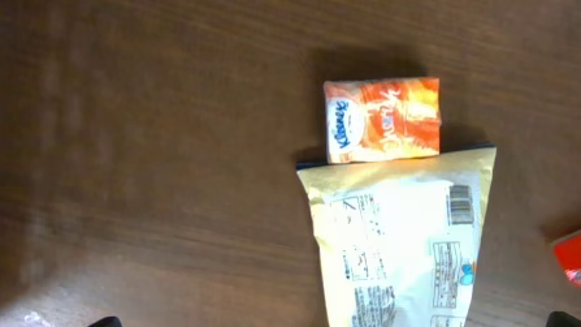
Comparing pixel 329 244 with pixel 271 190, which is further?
pixel 271 190

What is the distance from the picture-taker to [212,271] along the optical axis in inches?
12.72

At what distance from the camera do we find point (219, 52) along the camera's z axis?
30.5 cm

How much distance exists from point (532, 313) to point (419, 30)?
0.229 m

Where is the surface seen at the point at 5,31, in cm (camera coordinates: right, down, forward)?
(-19.6, -9.0, 32.0)

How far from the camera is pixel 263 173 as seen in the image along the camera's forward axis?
0.311m

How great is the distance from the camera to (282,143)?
307 millimetres

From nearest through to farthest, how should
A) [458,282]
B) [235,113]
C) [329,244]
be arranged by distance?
[458,282] → [329,244] → [235,113]

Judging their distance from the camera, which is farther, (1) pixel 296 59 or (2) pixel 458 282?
(1) pixel 296 59

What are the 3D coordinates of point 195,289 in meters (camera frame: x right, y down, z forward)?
(-0.072, 0.096, 0.326)

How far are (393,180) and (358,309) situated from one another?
88mm

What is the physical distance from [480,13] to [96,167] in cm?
29.3

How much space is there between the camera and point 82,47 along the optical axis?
1.034 ft

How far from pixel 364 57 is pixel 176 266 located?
0.207 meters

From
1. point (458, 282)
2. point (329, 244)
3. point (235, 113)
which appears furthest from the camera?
point (235, 113)

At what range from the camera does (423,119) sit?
0.267 meters

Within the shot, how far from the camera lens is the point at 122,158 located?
32.1 centimetres

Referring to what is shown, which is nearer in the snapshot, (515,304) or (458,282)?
(458,282)

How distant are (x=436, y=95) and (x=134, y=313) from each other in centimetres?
27.5

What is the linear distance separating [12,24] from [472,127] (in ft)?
1.080

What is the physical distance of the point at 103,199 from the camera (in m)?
0.326

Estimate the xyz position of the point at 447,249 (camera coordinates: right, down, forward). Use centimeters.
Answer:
(9.8, 5.3, 25.1)

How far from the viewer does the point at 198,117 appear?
1.023 ft
